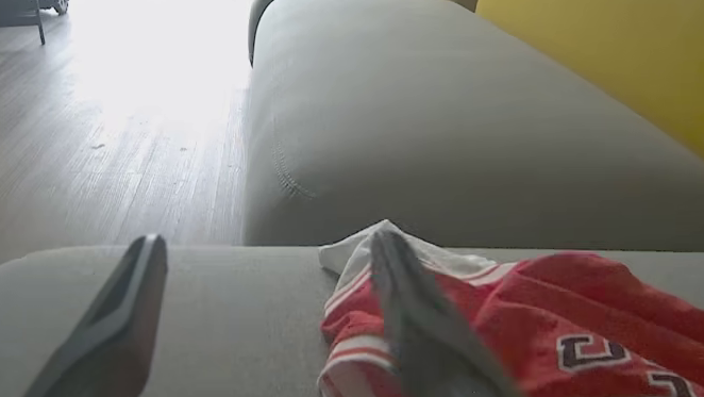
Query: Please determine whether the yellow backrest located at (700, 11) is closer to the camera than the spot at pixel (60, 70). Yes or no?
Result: Yes
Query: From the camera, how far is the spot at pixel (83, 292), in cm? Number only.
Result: 34.6
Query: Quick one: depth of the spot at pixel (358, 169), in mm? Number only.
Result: 584
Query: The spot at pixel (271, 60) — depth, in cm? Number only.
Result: 97.3
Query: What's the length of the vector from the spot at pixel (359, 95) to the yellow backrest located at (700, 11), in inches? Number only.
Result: 19.1
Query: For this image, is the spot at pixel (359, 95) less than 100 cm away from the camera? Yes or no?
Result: Yes
